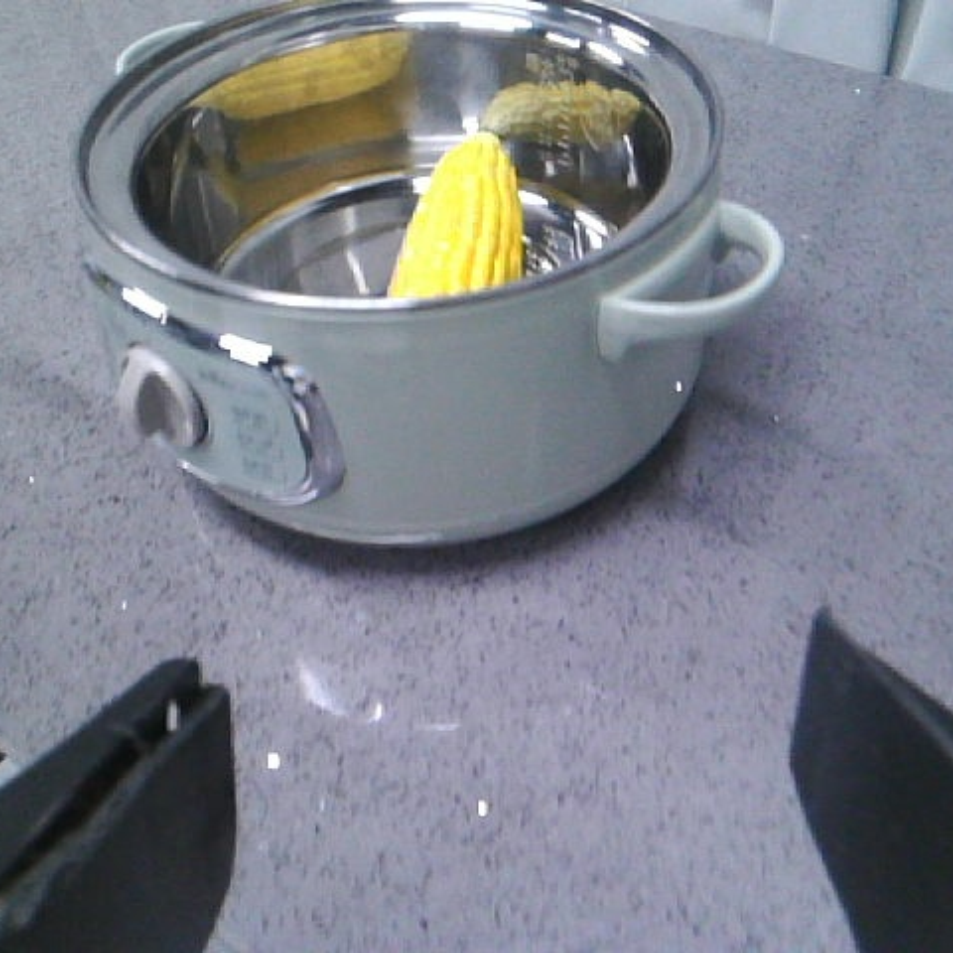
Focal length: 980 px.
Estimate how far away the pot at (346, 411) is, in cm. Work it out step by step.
Actual size ≈ 23.0 cm
Edges: (88, 272), (777, 272)
Size in the image = 777 - 88 = 689 px
Distance = focal length * actual size / size in the image = 980 * 23.0 / 689 = 32.7 cm
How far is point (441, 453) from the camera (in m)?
0.330
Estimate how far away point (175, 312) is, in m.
0.312
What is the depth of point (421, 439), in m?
0.324
